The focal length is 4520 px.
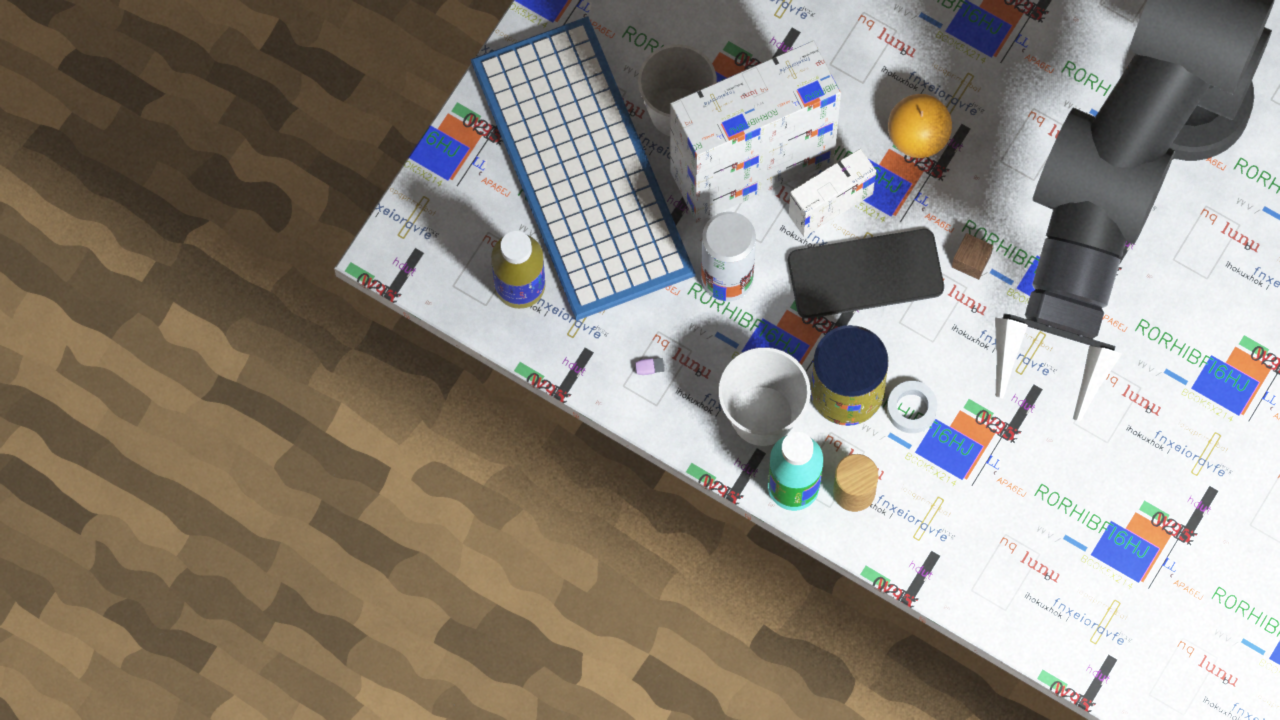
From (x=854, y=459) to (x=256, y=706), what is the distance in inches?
45.72

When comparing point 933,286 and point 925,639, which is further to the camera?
point 925,639

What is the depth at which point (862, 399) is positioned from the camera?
14.654ft

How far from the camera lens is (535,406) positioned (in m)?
5.480

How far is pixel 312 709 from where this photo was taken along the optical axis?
5.371 m

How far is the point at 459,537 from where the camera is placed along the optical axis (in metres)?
5.432

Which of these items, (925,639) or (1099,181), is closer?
(1099,181)

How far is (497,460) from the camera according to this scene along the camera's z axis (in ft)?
17.915

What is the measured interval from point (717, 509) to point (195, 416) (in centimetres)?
64.3

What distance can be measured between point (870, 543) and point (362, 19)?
54.86 inches

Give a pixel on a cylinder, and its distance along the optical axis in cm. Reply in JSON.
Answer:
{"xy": [855, 482], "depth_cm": 446.8}

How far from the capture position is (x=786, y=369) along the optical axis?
4.509 meters

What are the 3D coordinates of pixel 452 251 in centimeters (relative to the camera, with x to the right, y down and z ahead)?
(-19.1, -11.1, 461.0)

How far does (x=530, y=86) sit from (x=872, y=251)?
39.2 cm

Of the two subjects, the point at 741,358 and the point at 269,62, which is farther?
the point at 269,62

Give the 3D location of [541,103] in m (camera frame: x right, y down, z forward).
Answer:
(-0.101, -0.263, 4.639)

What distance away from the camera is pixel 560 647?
5.391 meters

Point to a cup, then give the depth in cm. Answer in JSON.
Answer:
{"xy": [764, 394], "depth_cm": 455.9}

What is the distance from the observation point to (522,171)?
15.159 ft
